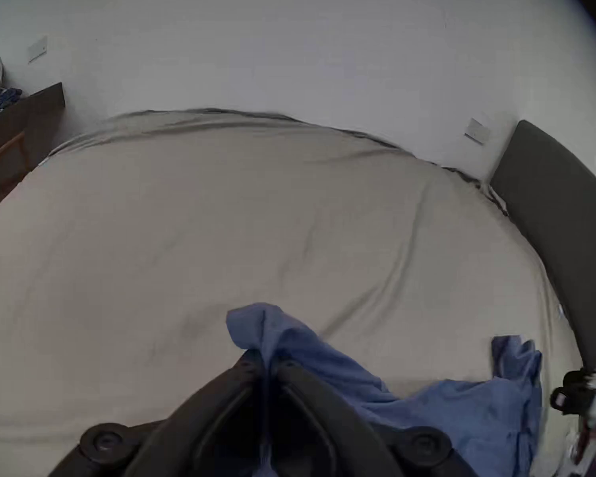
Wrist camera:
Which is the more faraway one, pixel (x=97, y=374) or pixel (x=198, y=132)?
pixel (x=198, y=132)
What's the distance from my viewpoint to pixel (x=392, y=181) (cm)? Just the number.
59.2
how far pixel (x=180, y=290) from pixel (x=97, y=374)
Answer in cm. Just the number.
13.7
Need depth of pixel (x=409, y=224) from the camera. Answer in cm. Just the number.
44.8
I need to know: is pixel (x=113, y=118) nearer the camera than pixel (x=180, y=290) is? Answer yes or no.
no
